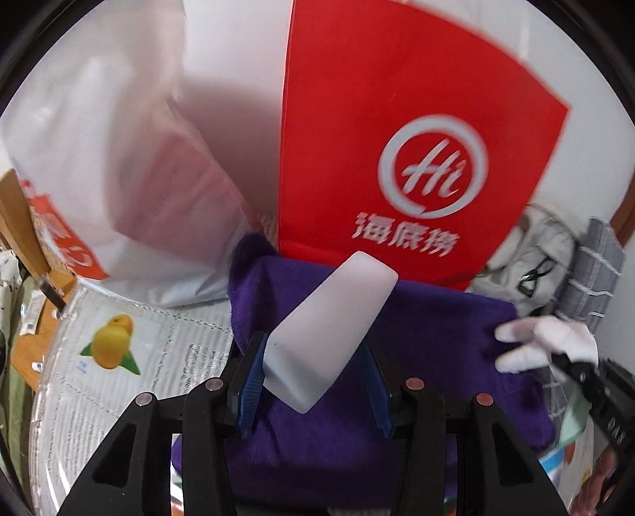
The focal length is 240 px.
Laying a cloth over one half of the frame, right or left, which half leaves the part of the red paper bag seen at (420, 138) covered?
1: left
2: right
2

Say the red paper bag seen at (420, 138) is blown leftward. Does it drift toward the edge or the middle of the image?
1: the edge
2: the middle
2

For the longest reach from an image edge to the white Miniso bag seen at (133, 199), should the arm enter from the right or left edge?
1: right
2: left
1

